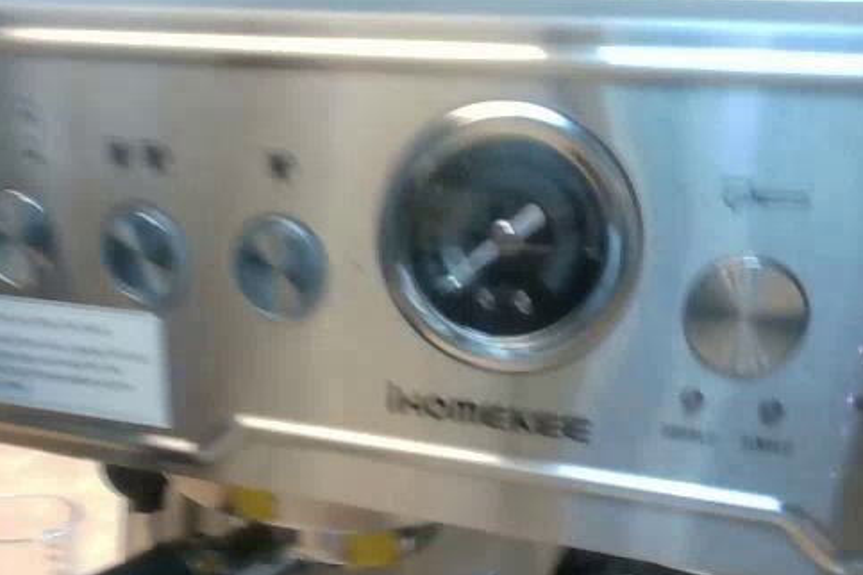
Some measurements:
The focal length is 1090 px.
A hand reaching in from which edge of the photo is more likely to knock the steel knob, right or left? right
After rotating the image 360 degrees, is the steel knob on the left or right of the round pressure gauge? right
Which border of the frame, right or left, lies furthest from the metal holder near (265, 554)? right
